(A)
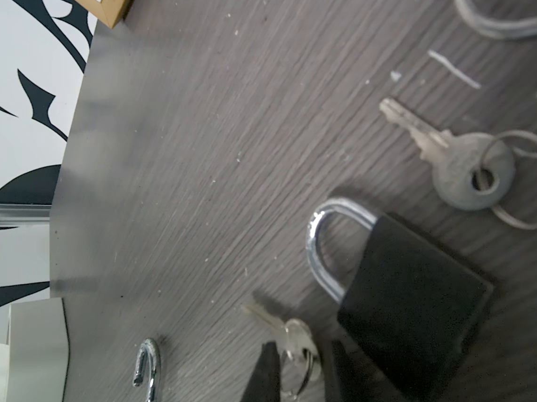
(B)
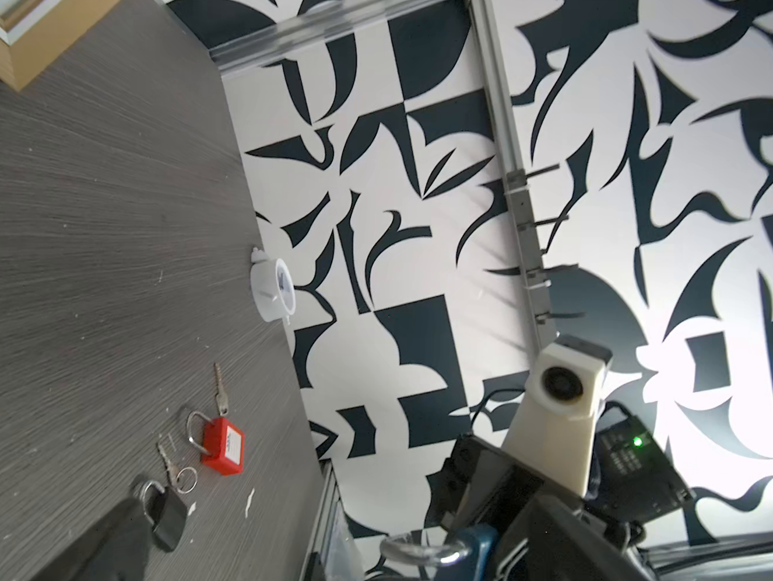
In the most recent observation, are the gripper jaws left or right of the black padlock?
Right
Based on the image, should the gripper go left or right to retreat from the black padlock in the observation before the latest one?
Left
